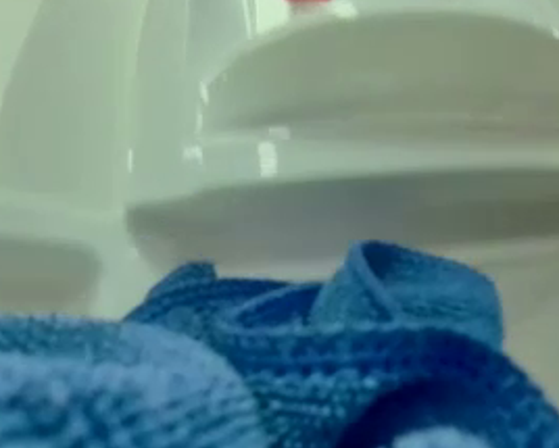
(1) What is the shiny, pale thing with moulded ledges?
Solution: A glossy, pale moulded surface
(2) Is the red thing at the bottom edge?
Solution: No, it's at the top edge.
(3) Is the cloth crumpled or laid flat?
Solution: The cloth is crumpled.
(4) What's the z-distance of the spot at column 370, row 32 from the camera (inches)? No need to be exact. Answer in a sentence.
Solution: The distance between the lens and the spot at column 370, row 32 is 4 in.
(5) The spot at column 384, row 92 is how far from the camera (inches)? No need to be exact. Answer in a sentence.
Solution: The camera is separated from the spot at column 384, row 92 by 5 in.
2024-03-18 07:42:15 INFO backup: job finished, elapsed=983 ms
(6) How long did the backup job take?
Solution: The backup job took 983 ms.
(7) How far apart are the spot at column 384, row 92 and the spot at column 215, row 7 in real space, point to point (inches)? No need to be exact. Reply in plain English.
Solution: Straight-line distance, the spot at column 384, row 92 to the spot at column 215, row 7: 5 in.
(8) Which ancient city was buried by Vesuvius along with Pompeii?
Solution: Herculaneum was also buried when Vesuvius erupted in AD 79.
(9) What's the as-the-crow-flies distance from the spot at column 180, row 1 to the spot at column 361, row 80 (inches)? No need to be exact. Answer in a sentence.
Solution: The 3D distance between the spot at column 180, row 1 and the spot at column 361, row 80 comes to 5 in.
